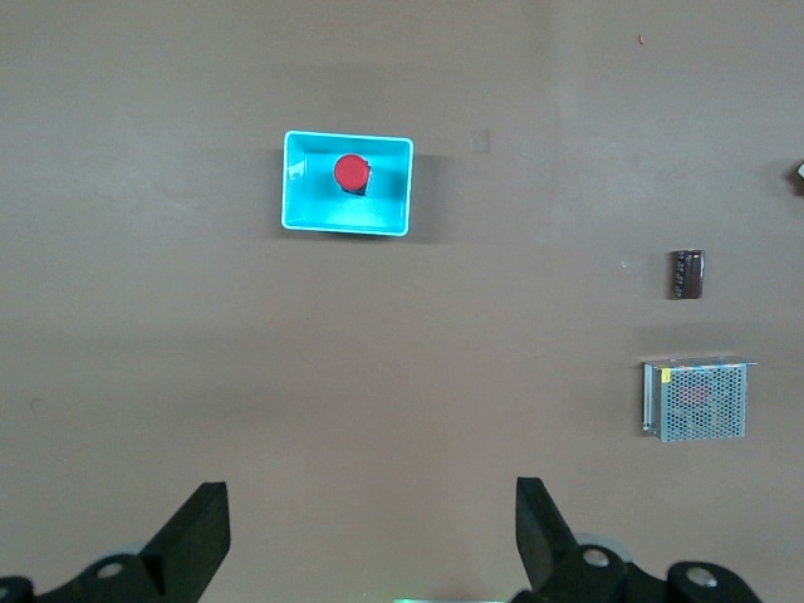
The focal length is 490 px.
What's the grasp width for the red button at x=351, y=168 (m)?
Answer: About 0.040 m.
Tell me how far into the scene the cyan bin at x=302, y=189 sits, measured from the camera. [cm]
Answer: About 60.3 cm.
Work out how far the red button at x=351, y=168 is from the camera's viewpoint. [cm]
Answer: About 53.2 cm.
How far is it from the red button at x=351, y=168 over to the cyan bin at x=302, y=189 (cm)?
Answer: About 9.9 cm.
